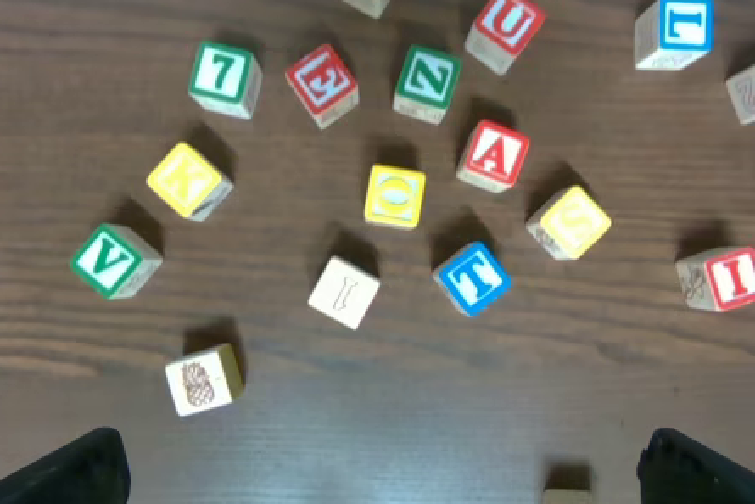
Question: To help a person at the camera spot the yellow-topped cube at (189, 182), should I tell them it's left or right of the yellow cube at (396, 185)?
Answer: left

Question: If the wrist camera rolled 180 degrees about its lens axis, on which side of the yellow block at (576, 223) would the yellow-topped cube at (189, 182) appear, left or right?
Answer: right

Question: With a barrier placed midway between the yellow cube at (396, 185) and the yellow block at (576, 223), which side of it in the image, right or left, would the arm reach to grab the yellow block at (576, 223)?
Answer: right

